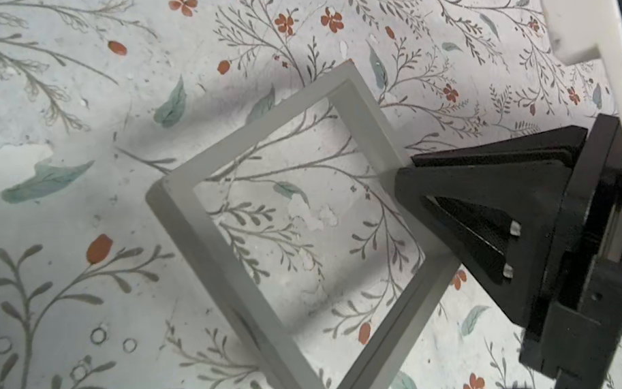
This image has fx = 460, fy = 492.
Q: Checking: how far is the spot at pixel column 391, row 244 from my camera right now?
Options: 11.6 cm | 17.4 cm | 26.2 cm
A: 26.2 cm
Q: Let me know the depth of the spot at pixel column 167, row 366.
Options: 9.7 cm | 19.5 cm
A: 19.5 cm
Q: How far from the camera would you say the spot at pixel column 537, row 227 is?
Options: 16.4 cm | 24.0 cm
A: 16.4 cm
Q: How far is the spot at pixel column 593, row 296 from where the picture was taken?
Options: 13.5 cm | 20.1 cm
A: 13.5 cm
